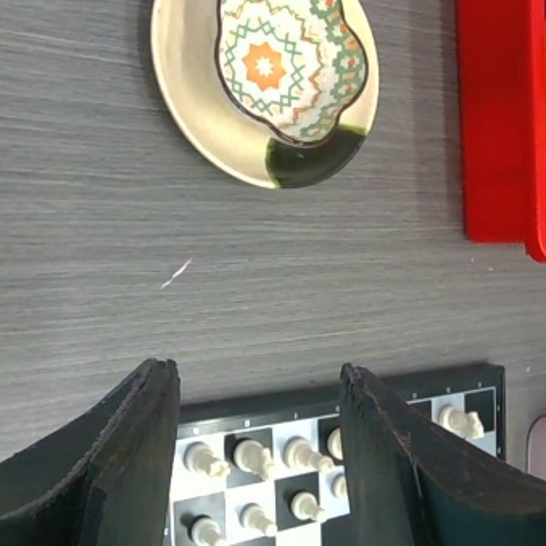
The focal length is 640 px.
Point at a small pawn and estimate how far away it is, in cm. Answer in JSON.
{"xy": [298, 456], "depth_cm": 37.3}
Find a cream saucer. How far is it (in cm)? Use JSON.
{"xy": [239, 144], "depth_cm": 36.4}
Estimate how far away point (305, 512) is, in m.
0.373
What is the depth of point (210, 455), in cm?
34.2
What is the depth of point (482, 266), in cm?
47.8
